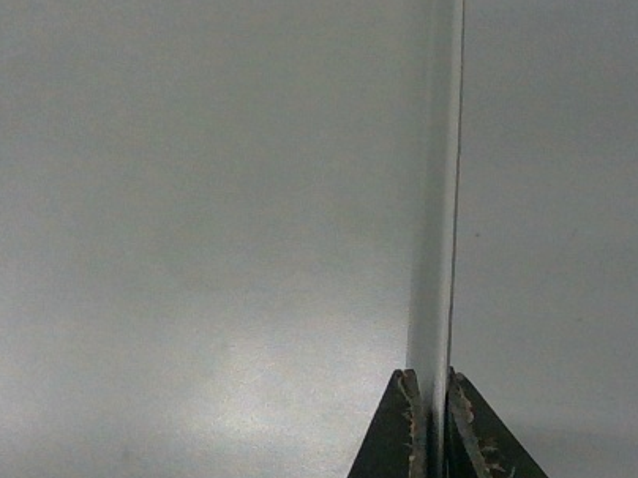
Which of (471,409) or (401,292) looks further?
(401,292)

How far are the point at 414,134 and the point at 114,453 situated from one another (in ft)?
0.28

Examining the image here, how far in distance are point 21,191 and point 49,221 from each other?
0.049ft

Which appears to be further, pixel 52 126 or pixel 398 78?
pixel 52 126

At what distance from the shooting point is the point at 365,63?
141 millimetres

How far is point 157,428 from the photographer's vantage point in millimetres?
118

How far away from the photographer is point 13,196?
16.0cm

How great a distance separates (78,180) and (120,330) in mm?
44

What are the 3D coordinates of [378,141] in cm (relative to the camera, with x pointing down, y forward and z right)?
(-2.0, 13.0, 1.2)

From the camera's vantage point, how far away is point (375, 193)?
4.89 inches

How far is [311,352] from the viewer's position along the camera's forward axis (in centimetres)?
11.3

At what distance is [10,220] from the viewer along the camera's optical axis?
0.513 feet

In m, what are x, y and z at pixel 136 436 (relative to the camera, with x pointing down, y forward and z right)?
(0.036, 0.119, -0.033)

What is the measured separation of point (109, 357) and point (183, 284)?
20 millimetres

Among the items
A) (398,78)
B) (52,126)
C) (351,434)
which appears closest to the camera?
(351,434)

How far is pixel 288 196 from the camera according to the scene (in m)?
0.13

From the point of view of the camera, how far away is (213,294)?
127 mm

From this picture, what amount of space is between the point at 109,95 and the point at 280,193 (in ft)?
0.20

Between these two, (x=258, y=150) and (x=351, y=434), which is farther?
(x=258, y=150)

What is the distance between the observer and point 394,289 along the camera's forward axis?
0.11 meters

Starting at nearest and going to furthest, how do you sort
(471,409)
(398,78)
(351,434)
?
1. (471,409)
2. (351,434)
3. (398,78)

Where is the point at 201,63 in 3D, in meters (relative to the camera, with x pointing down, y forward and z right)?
(-0.044, 0.161, -0.029)

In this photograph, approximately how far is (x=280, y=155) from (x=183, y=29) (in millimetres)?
55
